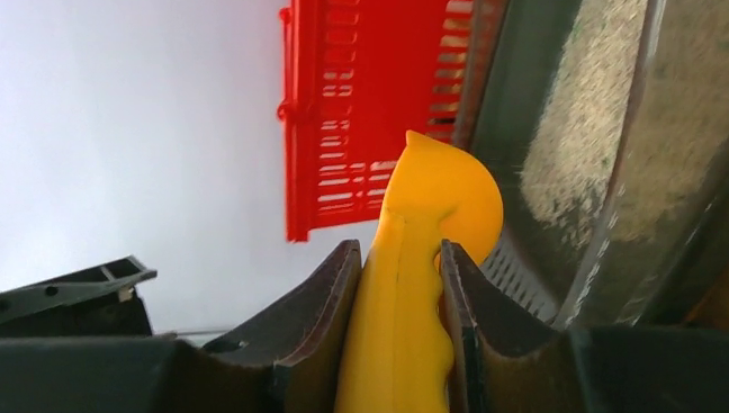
1. I'd like the distance from the camera to the point at x=370, y=24. No need to be exact.
39 cm
2. I need to know: is the point at x=335, y=54 nearer the camera than the point at x=137, y=59 is?
yes
3. Is the point at x=185, y=218 nearer the camera than the point at x=96, y=407, or is it the reverse?
the point at x=96, y=407
4. Let me check the distance from the point at x=470, y=60 to the point at x=137, y=59. No need to be exact.
51 cm
5. Which has the lower depth value, the point at x=680, y=14 or the point at x=470, y=60?
the point at x=680, y=14
6. If I drew a straight line from the point at x=680, y=14 to the point at x=96, y=407, how long would it be? No need to be exact.
20 cm
